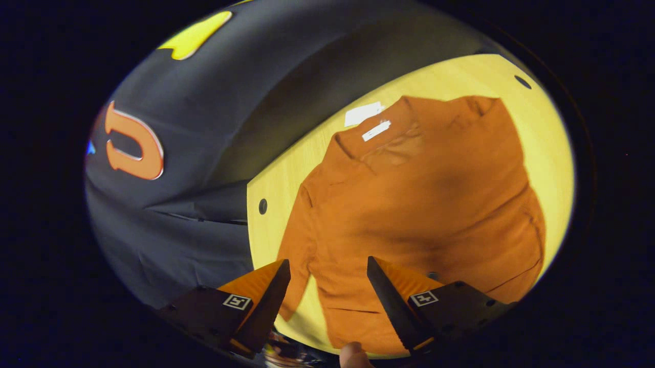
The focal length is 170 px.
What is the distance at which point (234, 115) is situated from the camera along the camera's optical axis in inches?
10.01

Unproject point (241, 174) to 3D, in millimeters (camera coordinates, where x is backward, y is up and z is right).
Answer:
(-495, 51, -290)

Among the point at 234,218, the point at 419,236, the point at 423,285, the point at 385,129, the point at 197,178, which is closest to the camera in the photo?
the point at 423,285

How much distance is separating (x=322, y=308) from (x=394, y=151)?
0.399 meters

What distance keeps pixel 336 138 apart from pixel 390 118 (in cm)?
12.3

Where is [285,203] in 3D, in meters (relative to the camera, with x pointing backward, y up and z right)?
(-0.434, -0.049, -0.116)

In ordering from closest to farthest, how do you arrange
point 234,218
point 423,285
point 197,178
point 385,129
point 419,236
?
point 423,285
point 419,236
point 385,129
point 197,178
point 234,218

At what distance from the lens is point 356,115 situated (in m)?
0.334

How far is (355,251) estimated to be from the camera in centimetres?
25.2

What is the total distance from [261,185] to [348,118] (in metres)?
0.385

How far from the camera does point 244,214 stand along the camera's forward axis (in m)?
0.681

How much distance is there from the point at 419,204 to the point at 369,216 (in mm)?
83

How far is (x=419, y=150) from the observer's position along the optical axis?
225 mm

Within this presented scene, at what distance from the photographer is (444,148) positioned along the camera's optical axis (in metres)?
0.196

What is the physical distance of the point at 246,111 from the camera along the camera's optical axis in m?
0.260

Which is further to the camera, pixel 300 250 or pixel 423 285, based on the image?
pixel 300 250

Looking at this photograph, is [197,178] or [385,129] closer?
[385,129]

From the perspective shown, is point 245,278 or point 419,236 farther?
point 419,236

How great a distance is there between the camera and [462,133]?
0.176 metres

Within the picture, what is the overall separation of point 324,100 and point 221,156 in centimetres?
29.7

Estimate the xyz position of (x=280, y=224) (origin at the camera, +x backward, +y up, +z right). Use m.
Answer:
(-0.438, -0.117, -0.136)

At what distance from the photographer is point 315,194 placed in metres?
0.330

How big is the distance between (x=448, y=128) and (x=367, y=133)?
0.156m
